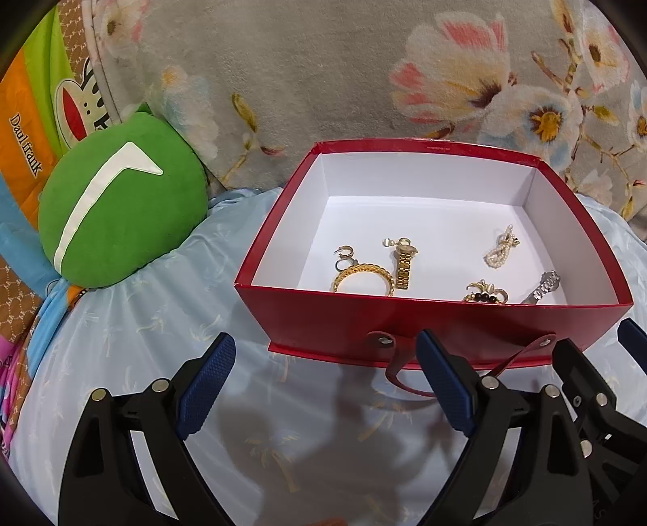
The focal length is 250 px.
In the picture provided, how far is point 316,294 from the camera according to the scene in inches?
5.34

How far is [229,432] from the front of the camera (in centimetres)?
15.2

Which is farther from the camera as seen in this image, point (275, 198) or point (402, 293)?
point (275, 198)

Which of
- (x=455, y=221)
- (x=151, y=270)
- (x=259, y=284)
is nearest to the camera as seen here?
(x=259, y=284)

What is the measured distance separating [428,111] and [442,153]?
7.2cm

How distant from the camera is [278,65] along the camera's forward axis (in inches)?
10.11

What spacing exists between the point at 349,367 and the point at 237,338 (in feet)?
0.362

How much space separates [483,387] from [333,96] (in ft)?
1.181

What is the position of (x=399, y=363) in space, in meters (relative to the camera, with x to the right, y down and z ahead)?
(0.047, 0.063, 0.142)

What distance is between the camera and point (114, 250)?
0.286 metres

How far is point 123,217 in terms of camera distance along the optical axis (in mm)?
290

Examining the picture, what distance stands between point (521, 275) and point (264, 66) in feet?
1.373

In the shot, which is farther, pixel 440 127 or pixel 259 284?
pixel 440 127

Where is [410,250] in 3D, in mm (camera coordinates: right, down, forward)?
(93, -13, 256)

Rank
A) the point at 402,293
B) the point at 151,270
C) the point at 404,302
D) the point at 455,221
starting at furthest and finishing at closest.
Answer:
the point at 151,270 → the point at 455,221 → the point at 402,293 → the point at 404,302

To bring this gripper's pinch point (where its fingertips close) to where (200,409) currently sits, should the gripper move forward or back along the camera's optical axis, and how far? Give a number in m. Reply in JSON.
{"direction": "back", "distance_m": 0.060}

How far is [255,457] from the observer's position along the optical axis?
13.6 centimetres

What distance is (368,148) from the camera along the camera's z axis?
0.298 m

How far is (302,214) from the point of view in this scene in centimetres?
26.5

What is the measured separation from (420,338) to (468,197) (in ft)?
0.963

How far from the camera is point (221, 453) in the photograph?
137mm

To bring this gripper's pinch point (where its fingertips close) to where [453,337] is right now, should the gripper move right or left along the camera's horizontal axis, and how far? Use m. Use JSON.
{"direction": "right", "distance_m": 0.085}

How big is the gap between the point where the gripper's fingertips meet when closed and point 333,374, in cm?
8.2

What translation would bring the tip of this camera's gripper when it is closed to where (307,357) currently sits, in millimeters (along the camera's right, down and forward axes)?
(-14, 46, 72)

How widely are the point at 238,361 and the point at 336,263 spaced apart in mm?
143

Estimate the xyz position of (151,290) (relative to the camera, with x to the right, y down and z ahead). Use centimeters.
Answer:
(-24.2, 3.9, 28.8)
